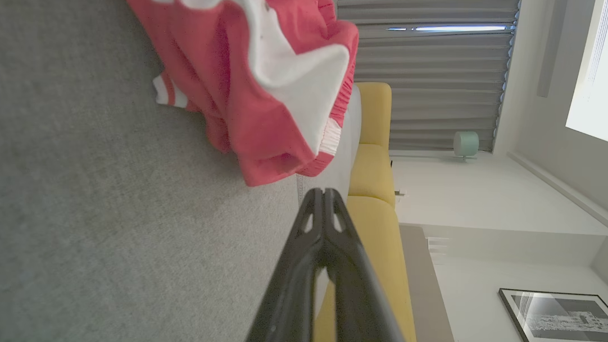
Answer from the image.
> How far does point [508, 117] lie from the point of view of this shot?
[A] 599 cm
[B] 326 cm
[B] 326 cm
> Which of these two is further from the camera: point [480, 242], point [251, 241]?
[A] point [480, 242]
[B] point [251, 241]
[A] point [480, 242]
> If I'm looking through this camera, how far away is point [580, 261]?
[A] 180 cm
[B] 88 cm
[A] 180 cm
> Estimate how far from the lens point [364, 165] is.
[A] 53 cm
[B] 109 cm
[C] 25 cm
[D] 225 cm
[D] 225 cm
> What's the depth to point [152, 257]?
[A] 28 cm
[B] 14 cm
[B] 14 cm
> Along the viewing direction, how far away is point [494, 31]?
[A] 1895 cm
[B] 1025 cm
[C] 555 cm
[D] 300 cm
[D] 300 cm
